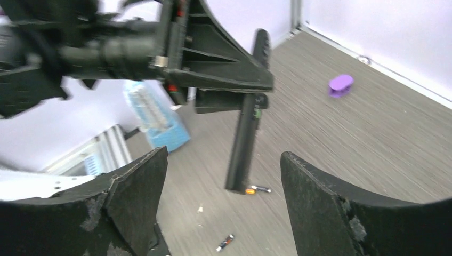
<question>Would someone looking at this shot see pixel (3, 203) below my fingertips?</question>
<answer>yes</answer>
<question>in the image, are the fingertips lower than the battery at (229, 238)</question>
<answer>no</answer>
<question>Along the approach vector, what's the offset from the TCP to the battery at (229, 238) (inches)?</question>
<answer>about 1.8 in</answer>
